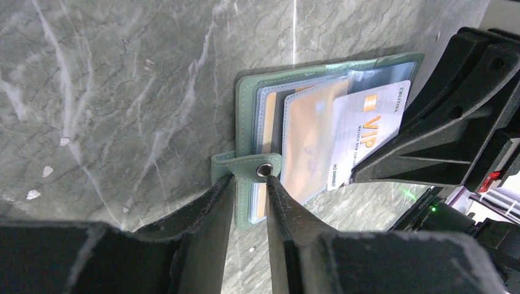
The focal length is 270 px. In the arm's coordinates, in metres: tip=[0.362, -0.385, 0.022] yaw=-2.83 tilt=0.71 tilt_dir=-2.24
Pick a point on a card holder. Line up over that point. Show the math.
Card holder: at (253, 82)
Where the gripper would land: (245, 176)
Gap right in the image: about 0.007 m
Gap up in the image: about 0.054 m
Image right, in the arm's axes = (cos(yaw), sin(yaw)) = (cos(-2.83), sin(-2.83)) = (-0.952, -0.307)
Image up, in the arm's axes = (-sin(yaw), cos(yaw)) = (0.307, -0.952)
Move = gap right * image right + gap up * image up = 0.007 * (-0.952, -0.307) + 0.054 * (0.307, -0.952) = (0.010, -0.054) m
Goal = tip + move = (0.362, -0.385) + (0.010, -0.054) = (0.372, -0.439) m
Distance to move = sqrt(0.010^2 + (-0.054)^2) = 0.055 m
Already lined up (within 0.02 m)? 0.055 >= 0.02, so no
